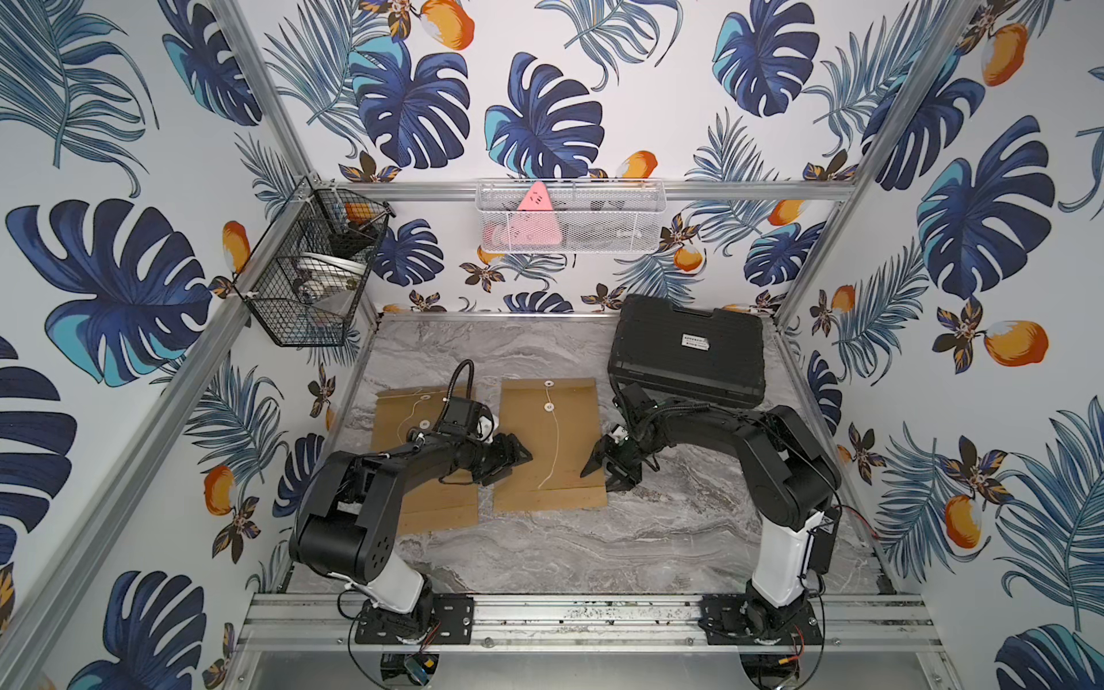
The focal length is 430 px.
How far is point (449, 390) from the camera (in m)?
0.790
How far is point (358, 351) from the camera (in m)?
1.215
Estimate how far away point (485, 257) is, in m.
1.137
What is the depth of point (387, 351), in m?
1.172
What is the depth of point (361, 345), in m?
1.237
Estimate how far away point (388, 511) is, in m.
0.475
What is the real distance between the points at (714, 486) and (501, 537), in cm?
46.2
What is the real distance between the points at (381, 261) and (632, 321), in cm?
68.4
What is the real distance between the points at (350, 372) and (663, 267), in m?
0.891
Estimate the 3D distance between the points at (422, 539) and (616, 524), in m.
0.389
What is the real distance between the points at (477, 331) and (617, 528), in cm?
64.7
